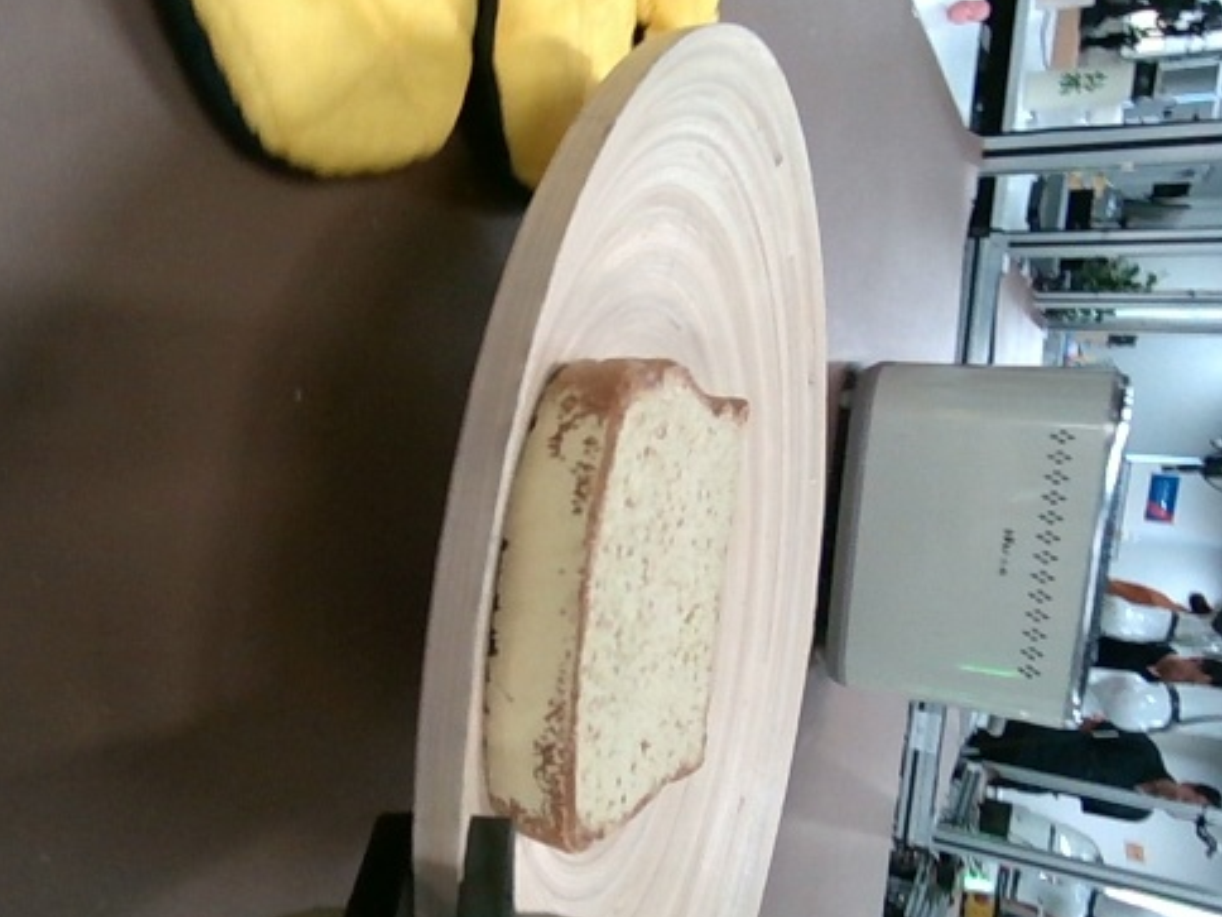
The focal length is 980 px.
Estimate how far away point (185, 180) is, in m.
0.18
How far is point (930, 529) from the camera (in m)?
0.68
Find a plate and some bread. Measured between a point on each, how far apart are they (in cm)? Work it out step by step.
Plate: at (748, 226), depth: about 28.3 cm
Bread: at (624, 607), depth: about 18.4 cm
Difference across the image: about 11.5 cm
Depth difference = 28.3 - 18.4 = 9.9 cm
Total distance = sqrt(difference across the image^2 + depth difference^2) = sqrt(11.5^2 + 9.9^2) = 15.2 cm
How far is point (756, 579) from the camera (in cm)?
33.9
